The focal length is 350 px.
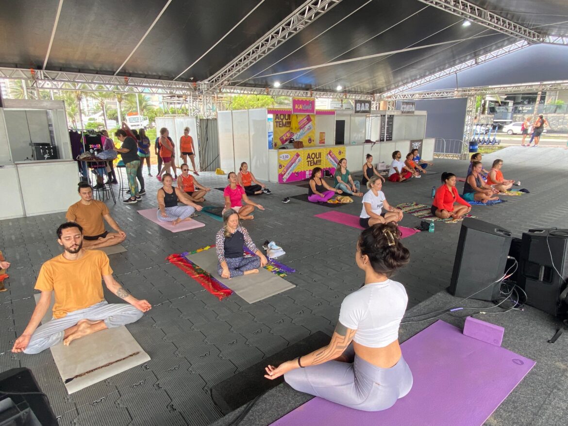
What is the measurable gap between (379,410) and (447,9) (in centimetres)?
1115

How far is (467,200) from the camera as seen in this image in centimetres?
814

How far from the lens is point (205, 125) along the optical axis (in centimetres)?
1320

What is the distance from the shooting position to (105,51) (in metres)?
9.57

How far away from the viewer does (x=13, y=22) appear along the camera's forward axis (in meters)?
7.26

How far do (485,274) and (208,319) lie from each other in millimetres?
2758

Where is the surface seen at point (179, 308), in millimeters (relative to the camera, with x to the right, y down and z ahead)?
(-1095, 1003, 3674)

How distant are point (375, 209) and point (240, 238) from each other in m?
2.80

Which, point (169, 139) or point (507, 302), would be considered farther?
point (169, 139)

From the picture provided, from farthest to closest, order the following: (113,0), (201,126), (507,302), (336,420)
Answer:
(201,126) → (113,0) → (507,302) → (336,420)

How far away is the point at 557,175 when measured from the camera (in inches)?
460

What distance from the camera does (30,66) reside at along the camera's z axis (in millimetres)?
9750

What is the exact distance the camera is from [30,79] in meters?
9.89

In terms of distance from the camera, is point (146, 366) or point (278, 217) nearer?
point (146, 366)

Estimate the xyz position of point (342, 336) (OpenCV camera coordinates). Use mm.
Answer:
(326, 686, 1942)

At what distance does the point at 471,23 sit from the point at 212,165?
10.0m

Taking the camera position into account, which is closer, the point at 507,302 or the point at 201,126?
the point at 507,302

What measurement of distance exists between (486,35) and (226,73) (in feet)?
31.3

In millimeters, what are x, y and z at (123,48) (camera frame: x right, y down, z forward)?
(-4369, -4461, 9531)

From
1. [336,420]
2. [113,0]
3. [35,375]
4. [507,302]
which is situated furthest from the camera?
[113,0]

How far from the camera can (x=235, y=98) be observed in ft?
105

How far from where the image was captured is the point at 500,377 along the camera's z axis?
8.11ft

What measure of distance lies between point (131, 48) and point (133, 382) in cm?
954
